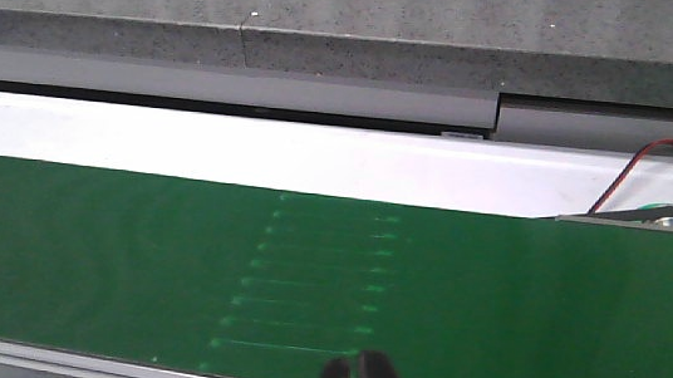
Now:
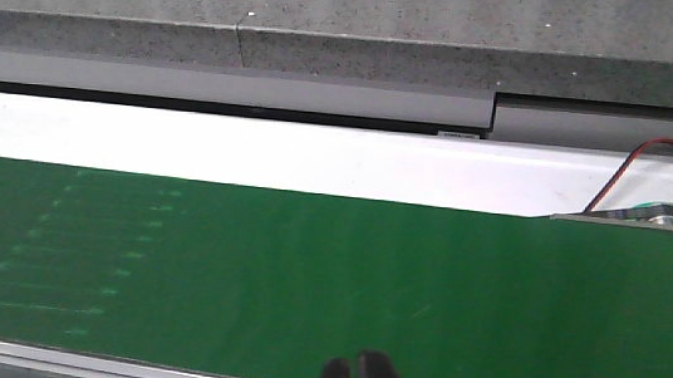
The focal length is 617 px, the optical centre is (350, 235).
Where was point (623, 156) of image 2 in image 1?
[627, 157]
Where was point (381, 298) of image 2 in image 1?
[384, 299]
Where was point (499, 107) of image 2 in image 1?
[503, 107]
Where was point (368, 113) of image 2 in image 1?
[371, 113]
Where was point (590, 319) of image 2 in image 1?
[595, 321]
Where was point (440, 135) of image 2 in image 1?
[443, 135]
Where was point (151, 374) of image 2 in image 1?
[148, 375]
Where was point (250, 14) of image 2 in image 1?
[253, 14]
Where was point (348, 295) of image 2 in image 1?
[352, 297]
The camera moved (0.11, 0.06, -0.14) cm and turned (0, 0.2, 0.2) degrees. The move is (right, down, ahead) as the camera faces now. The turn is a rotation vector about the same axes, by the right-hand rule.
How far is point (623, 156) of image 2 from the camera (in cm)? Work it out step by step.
In image 1: (627, 157)
Lens distortion: small
Corrected for the turn = (627, 157) rotated by (0, -0.2, -0.2) degrees = (624, 156)
Parallax in x = 624 − 623 = 1 px, too small to triangulate
Depth ≈ 54.5 cm
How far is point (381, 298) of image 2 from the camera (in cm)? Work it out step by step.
In image 1: (384, 299)
Lens distortion: small
Corrected for the turn = (384, 299) rotated by (0, -0.2, -0.2) degrees = (382, 299)
Parallax in x = 382 − 381 = 1 px, too small to triangulate
Depth ≈ 34.3 cm
